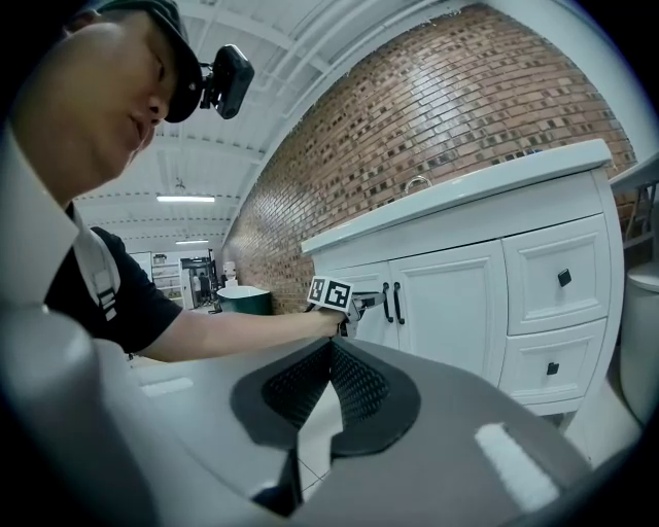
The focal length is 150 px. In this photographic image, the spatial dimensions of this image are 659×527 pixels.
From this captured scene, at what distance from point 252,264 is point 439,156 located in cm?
307.5

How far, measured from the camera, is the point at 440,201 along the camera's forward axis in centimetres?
29.5

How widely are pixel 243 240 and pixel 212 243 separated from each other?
2546 millimetres

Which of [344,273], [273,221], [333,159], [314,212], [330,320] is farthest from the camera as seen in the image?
[273,221]

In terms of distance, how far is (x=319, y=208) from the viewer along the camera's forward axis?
1.325 m

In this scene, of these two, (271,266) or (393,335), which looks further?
(271,266)

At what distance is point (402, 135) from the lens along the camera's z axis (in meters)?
0.736

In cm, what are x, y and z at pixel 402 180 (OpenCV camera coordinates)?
(40.8, -46.4, 79.2)

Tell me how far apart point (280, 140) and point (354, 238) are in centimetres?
213.7

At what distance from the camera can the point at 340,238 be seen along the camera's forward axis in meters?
0.515

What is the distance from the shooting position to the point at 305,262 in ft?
5.143

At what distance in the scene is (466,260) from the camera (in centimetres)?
29.5

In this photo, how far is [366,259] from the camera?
50.1cm

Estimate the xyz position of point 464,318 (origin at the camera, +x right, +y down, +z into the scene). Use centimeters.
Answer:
(32.8, 14.1, 30.0)

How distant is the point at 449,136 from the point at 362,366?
1.040 m

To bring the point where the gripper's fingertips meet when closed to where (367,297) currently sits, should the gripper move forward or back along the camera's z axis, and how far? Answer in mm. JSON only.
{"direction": "forward", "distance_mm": 284}

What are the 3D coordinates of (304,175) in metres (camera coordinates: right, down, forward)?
(-0.272, -0.869, 1.449)

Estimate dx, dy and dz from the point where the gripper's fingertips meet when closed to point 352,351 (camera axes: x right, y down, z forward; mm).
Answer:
(20, 2, -19)

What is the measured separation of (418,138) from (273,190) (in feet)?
6.047

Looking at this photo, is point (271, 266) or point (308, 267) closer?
point (308, 267)

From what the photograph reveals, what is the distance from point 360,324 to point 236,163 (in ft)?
10.408

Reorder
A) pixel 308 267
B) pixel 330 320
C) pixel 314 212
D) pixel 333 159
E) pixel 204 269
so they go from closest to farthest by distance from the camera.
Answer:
pixel 330 320 < pixel 333 159 < pixel 314 212 < pixel 308 267 < pixel 204 269

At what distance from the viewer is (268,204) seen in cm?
212.2

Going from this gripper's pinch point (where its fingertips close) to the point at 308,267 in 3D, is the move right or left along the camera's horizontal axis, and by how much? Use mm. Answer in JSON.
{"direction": "left", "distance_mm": 219}

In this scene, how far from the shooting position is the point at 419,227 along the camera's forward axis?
37.2 cm

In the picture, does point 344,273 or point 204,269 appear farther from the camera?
point 204,269

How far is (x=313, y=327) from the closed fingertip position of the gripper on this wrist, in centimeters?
23.5
